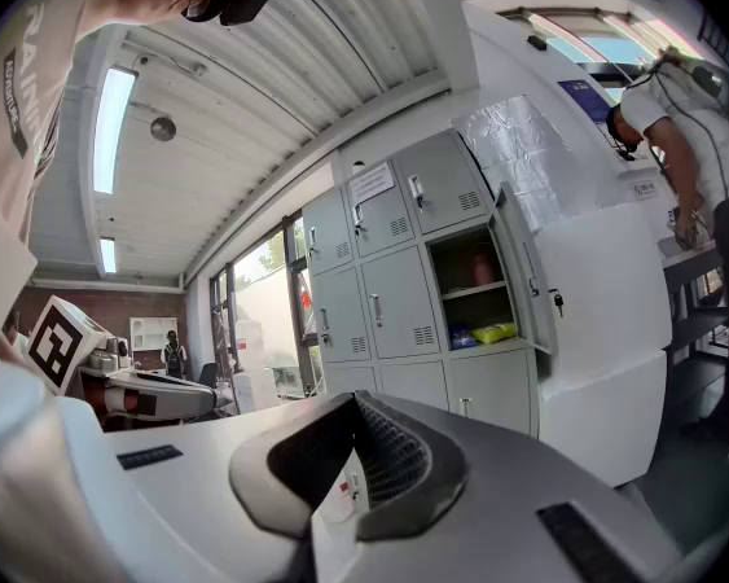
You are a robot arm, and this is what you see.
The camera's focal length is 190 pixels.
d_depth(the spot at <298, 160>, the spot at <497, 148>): 1.009 m
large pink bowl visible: 0
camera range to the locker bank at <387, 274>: 0.805 m
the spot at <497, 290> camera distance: 0.822 m
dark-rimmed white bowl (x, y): not visible
